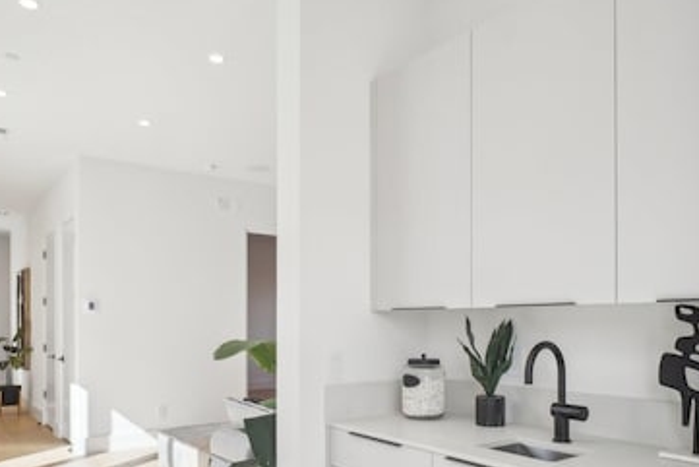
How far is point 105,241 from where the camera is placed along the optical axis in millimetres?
6018

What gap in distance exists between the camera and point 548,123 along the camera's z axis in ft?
6.93

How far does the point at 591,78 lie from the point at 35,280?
8.10 m

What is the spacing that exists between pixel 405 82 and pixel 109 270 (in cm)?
437

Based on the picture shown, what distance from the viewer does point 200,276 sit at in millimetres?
6606

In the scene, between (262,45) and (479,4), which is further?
(262,45)

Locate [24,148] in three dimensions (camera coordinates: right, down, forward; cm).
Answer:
(-310, -79, 580)

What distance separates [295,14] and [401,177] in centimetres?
82

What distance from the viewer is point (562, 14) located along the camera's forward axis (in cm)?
211

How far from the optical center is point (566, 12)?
82.7 inches

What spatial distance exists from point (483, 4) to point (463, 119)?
729 millimetres

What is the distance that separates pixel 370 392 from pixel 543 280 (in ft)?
3.21

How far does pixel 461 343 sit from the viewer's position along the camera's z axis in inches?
103

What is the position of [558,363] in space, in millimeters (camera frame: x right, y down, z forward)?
(767, 480, 2163)

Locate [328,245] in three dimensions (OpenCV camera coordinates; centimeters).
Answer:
(-9, 6, 261)

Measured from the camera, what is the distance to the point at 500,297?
7.25ft

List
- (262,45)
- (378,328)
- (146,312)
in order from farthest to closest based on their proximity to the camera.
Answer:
(146,312)
(262,45)
(378,328)

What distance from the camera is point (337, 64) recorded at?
2.74 m

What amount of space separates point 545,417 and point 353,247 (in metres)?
1.08

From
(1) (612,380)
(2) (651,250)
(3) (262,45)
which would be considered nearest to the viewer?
(2) (651,250)

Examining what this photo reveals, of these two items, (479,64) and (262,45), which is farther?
(262,45)

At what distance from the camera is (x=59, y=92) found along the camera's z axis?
14.5 feet

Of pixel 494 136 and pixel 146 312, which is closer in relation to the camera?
pixel 494 136
